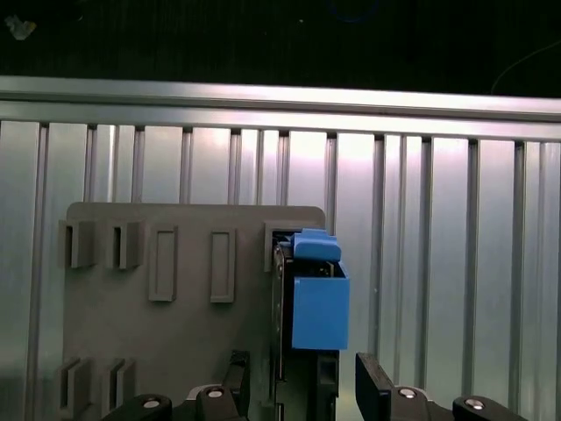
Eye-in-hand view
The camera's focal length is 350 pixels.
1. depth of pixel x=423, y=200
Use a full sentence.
The camera sees pixel x=423, y=200 at a depth of 28.9 centimeters.
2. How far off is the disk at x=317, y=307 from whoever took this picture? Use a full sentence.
From where the picture was taken, the disk at x=317, y=307 is about 12.7 centimeters away.
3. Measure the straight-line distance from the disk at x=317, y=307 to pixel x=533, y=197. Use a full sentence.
The straight-line distance between the disk at x=317, y=307 and pixel x=533, y=197 is 26.2 centimeters.
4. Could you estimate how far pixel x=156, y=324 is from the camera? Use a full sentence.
In this image, the depth of pixel x=156, y=324 is roughly 27.4 centimeters.
